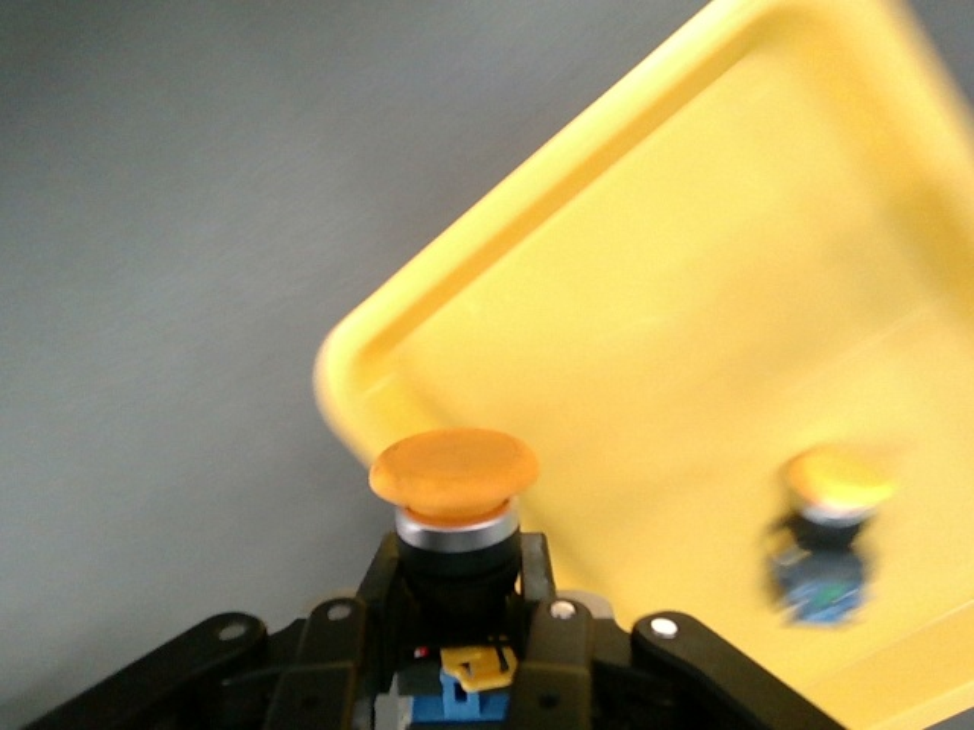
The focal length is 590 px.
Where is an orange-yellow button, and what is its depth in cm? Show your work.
Pixel: (451, 475)
Edge pixels: (370, 476), (536, 476)
Apparent size = 536 - 370 = 166 px
True size ≈ 4.1 cm
Distance = focal length * true size / apparent size = 590 * 4.1 / 166 = 14.6 cm
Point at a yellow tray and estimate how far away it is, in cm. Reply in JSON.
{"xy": [719, 282], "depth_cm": 26.0}
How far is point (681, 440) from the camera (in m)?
0.28
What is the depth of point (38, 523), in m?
0.34
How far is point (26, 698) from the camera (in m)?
0.38
